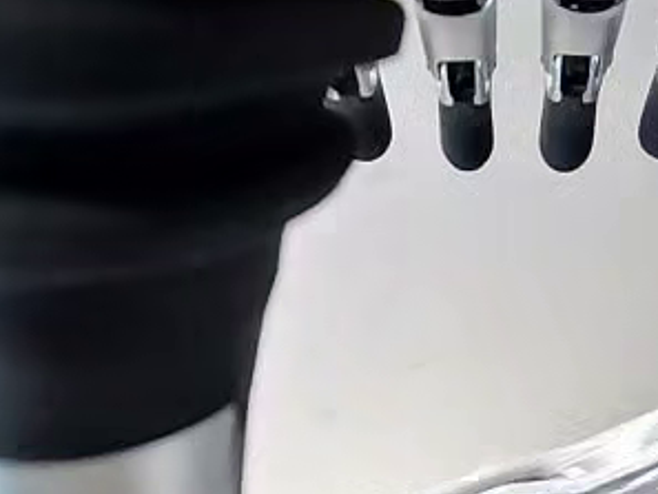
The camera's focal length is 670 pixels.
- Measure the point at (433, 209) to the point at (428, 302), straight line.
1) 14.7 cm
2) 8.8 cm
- 2
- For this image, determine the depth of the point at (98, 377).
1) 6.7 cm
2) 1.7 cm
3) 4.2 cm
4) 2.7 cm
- 1
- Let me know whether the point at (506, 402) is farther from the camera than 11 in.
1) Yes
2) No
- 1
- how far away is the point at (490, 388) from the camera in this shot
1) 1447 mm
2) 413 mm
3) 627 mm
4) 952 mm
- 3
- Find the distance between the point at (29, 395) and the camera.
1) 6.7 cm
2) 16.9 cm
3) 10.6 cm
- 1
